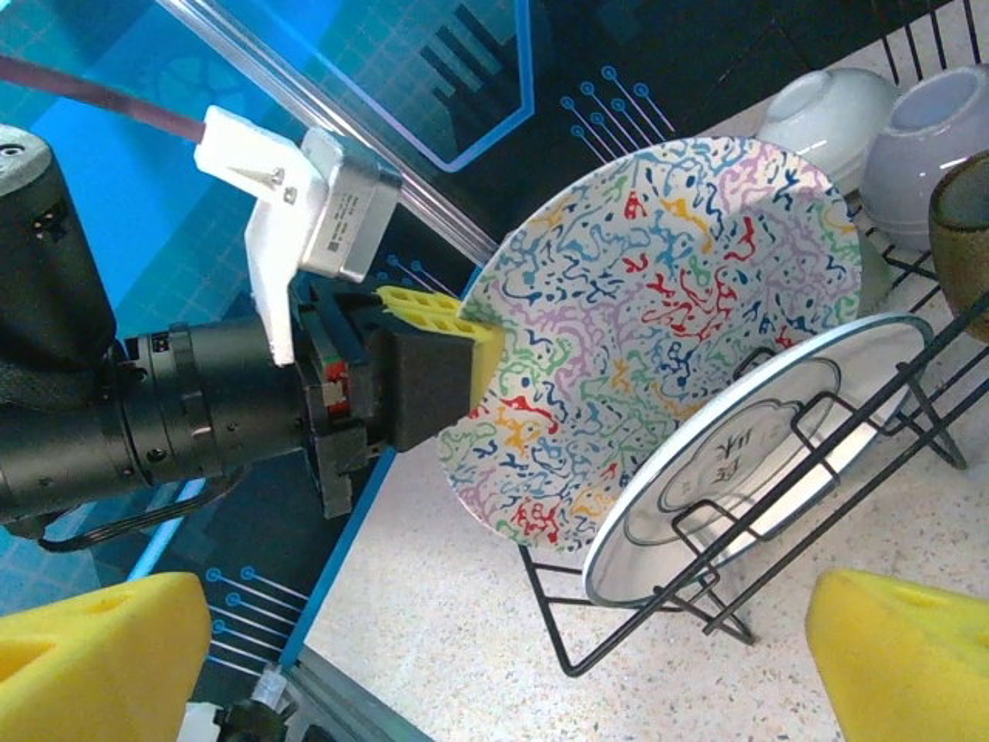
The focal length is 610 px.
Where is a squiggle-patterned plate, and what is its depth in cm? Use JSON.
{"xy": [696, 254], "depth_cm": 28.4}
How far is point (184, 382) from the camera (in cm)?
21.0
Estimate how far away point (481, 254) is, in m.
1.078
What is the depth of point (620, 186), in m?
0.254
